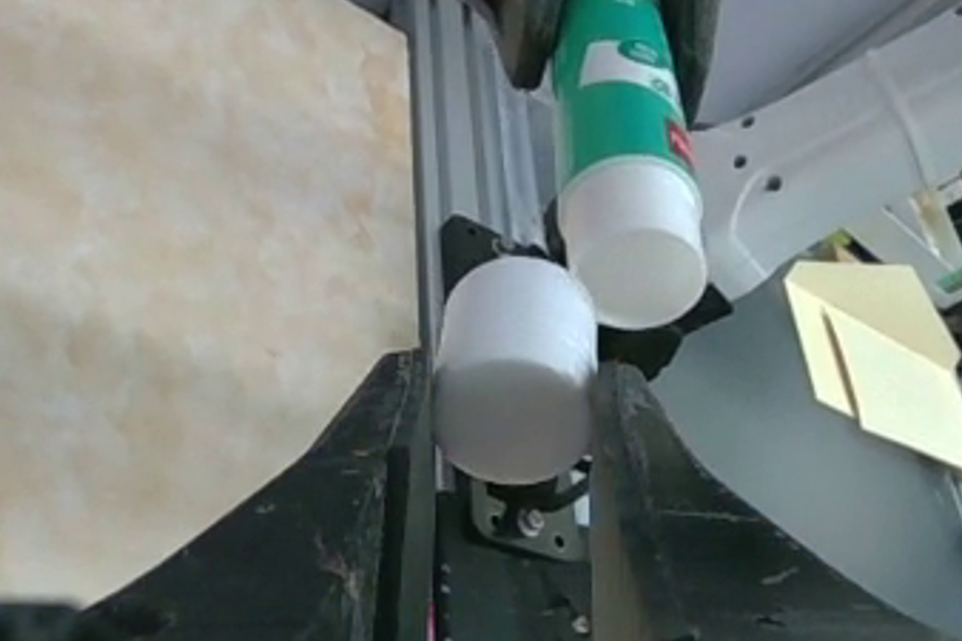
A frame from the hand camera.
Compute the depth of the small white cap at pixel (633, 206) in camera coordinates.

Close to 158 mm.

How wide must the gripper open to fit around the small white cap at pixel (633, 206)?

Somewhere near 17 mm.

